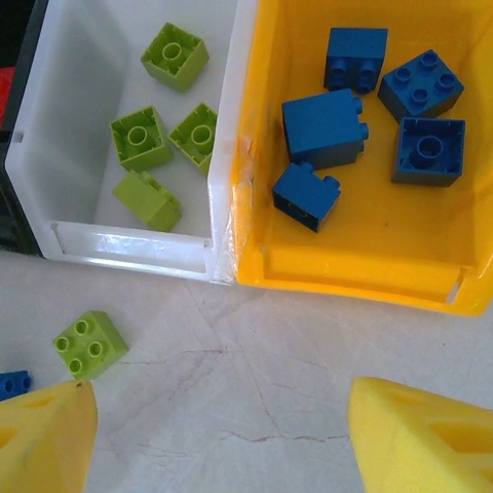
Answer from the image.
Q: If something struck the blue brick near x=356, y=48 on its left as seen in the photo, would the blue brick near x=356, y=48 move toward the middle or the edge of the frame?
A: the edge
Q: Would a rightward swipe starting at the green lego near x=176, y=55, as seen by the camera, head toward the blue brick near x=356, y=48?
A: yes
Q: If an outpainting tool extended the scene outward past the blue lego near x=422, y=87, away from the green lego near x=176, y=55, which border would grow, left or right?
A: right
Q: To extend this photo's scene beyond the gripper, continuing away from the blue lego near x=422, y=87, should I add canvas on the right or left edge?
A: left
